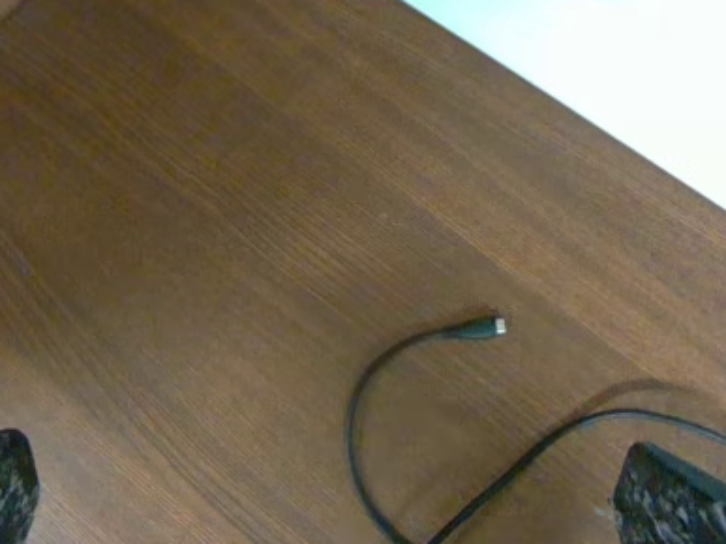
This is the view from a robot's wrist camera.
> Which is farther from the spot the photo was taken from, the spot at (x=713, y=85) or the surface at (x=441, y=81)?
the surface at (x=441, y=81)
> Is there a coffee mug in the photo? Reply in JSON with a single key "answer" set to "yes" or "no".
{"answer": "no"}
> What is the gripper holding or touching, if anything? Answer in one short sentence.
The gripper does not appear to be holding anything.
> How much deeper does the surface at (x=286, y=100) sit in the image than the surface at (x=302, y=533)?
3.1 inches
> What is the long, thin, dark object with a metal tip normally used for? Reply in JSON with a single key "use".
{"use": "connecting electronic devices to charge them or transfer data"}
